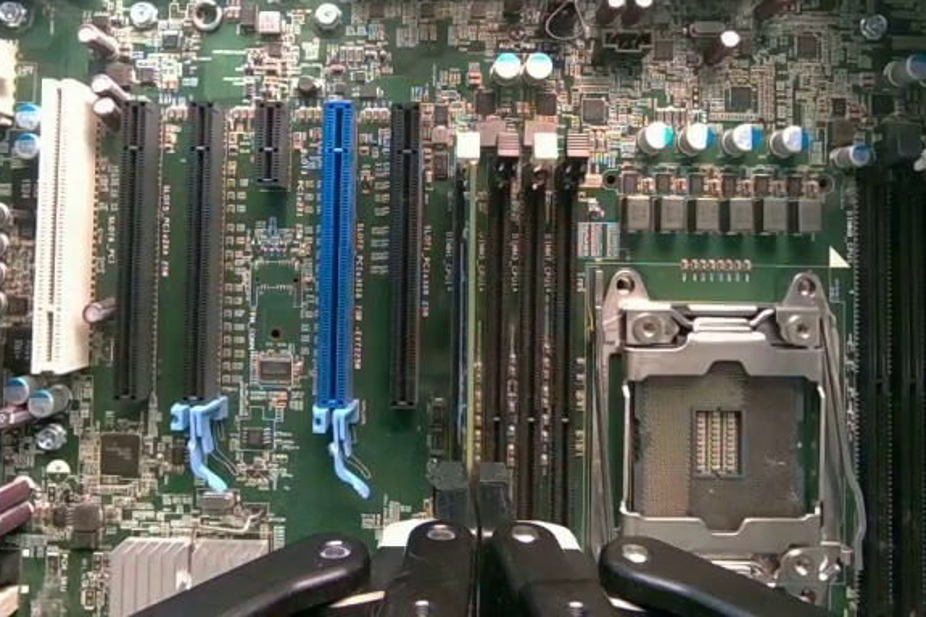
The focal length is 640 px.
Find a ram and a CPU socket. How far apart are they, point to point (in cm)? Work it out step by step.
Ram: pixel (472, 313), depth: about 18.9 cm
CPU socket: pixel (715, 434), depth: about 19.1 cm
Difference in the image plane: about 8.2 cm
Depth difference = 19.1 - 18.9 = 0.2 cm
Total distance = sqrt(difference in the image plane^2 + depth difference^2) = sqrt(8.2^2 + 0.2^2) = 8.2 cm
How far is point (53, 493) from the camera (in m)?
0.19
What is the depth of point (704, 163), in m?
0.20
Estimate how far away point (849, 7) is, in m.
0.20
